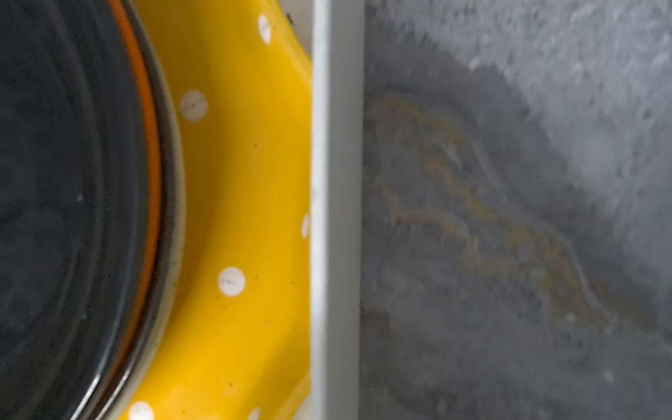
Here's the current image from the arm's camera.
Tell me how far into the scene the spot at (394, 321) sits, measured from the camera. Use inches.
5.8 in
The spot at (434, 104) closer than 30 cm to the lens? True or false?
True
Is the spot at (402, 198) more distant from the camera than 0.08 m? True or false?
True
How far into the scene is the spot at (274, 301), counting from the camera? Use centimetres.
13.4 cm
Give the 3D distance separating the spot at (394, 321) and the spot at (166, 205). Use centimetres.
6.8 cm
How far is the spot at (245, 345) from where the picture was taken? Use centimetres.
13.5 cm
